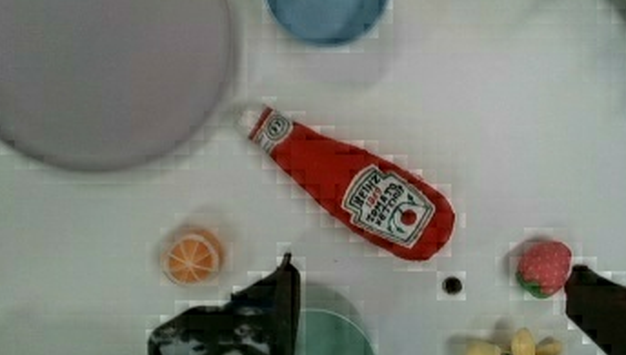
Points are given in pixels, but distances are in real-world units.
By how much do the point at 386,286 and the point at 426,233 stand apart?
0.08 meters

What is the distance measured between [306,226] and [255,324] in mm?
411

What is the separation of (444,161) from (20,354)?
42.8 centimetres

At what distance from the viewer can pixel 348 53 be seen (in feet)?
1.75

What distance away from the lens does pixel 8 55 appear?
48.0 cm

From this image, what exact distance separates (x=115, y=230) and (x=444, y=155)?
0.32 m

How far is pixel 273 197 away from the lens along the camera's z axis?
20.84 inches

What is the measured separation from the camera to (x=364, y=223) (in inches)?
18.44

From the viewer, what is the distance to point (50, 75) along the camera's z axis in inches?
19.13

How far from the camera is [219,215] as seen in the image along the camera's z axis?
1.730 ft

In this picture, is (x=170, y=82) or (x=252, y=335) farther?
(x=170, y=82)

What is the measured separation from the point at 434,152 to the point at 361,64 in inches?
4.27

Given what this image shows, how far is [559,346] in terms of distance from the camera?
0.50 meters

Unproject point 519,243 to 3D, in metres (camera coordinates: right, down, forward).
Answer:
(0.187, 0.059, 0.507)

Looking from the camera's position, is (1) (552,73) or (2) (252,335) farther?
(1) (552,73)

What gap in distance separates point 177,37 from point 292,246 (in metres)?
0.21

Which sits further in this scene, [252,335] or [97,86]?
[97,86]

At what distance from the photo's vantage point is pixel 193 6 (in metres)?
0.48

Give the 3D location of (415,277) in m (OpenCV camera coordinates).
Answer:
(0.094, 0.091, 0.511)

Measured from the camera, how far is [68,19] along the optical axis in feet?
1.55

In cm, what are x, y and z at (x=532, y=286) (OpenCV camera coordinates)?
(19.3, 9.6, 49.3)
